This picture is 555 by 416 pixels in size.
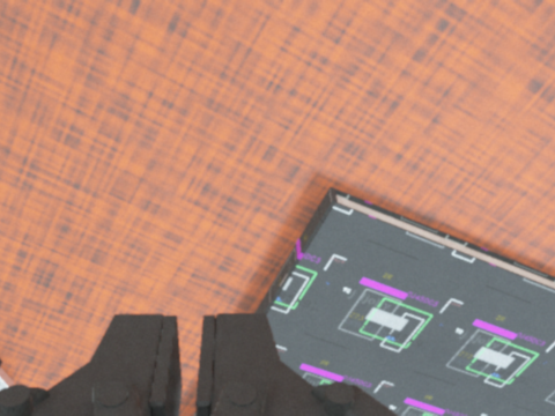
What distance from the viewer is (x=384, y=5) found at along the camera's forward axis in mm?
179

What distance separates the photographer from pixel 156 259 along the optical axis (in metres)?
0.229

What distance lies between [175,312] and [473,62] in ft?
0.486

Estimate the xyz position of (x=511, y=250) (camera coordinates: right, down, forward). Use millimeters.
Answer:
(89, 16, 230)

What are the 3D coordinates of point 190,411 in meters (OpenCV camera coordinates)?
(-0.041, 0.097, 0.278)

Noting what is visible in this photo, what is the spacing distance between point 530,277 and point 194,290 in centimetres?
13.1

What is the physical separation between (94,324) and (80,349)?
0.057 feet

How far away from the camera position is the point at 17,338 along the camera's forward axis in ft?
0.822

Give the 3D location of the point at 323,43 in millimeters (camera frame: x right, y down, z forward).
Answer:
(14, -51, 185)

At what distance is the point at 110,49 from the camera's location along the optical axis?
0.184 metres

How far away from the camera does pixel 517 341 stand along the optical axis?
0.242 meters

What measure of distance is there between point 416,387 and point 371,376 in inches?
0.83

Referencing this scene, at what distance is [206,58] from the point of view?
0.187 m

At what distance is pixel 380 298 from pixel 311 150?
0.065m

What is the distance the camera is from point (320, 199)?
216 mm

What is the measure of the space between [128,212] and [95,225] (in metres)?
0.015

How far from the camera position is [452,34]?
0.606 feet

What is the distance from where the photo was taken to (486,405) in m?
0.262
